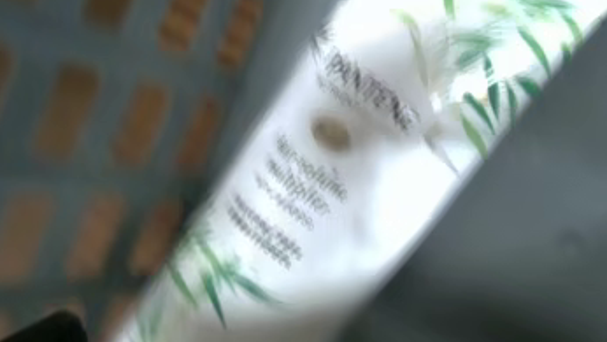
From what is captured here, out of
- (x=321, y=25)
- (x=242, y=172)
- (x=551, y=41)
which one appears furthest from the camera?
(x=321, y=25)

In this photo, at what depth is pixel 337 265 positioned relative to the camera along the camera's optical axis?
0.16 m

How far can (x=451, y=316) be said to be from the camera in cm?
18.0

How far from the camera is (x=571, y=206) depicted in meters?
0.16

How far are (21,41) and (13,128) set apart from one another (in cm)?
2.2

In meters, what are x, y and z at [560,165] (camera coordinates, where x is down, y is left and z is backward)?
(-0.001, -0.077, -0.163)

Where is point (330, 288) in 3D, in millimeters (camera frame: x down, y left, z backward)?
(33, -8, -164)

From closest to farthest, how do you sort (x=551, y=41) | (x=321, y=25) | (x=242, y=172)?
(x=551, y=41)
(x=242, y=172)
(x=321, y=25)

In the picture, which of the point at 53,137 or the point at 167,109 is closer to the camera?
the point at 53,137

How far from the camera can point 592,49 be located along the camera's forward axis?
0.16 m

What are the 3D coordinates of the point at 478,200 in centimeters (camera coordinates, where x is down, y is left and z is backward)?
(0.9, -5.5, -17.6)

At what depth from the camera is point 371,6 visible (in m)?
0.17

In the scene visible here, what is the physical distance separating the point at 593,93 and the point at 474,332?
0.269ft

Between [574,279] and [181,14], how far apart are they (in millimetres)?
139

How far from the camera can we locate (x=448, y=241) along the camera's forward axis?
0.18 m

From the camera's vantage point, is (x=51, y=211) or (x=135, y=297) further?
(x=135, y=297)

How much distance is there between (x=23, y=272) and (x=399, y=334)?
11.3 cm

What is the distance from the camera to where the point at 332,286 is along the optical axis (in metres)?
0.16

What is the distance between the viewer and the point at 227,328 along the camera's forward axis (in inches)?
6.66

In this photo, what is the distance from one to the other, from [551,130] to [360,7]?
0.07 meters

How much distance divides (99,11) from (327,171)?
7.2cm

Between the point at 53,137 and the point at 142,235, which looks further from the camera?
the point at 142,235

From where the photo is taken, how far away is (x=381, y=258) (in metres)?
0.16
